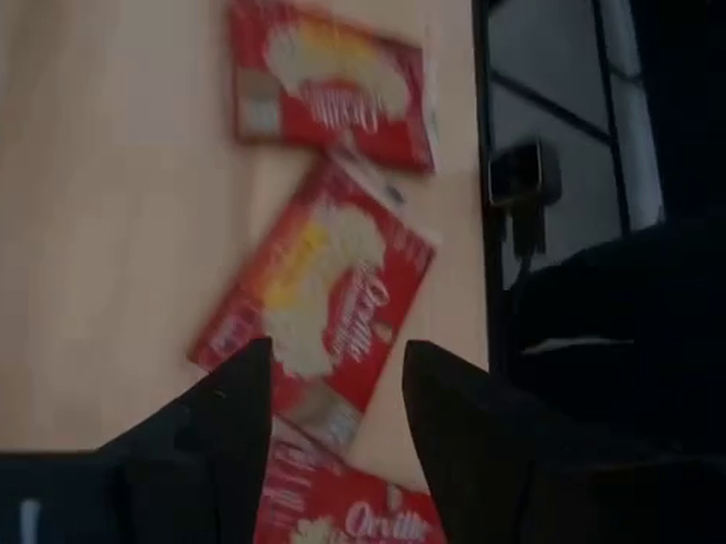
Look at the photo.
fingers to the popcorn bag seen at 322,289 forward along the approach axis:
6.9 in.
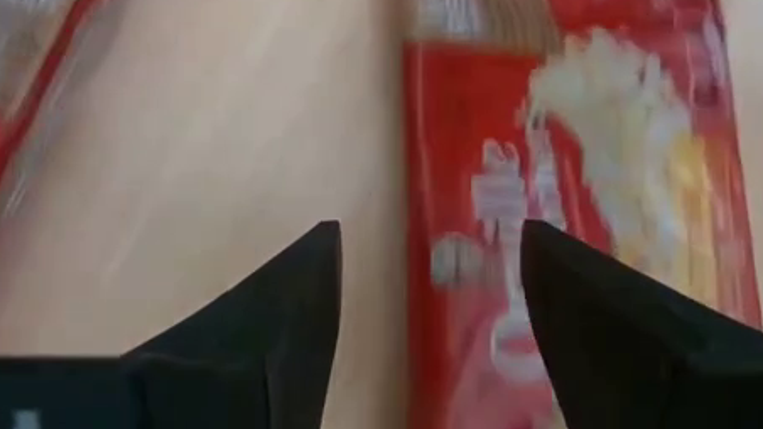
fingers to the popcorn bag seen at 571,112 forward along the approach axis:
1.3 in.
